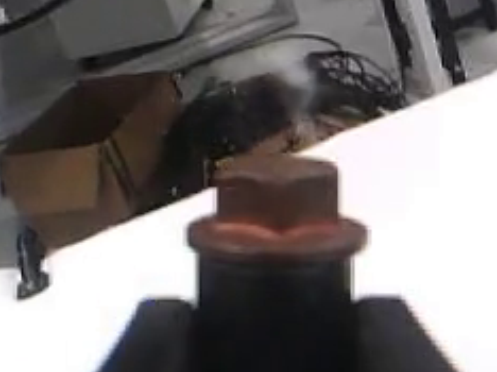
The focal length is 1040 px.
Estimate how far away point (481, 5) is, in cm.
243.6
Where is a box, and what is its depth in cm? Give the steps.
Location: (79, 168)
Endpoints: (26, 217), (177, 87)
Apparent size = √((177 - 26)² + (217 - 87)²) = 199 px
Physical size ≈ 40.9 cm
Distance from the camera = focal length · physical size / apparent size = 1040 · 40.9 / 199 = 213.7 cm
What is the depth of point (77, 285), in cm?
65.7
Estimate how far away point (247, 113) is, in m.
2.038
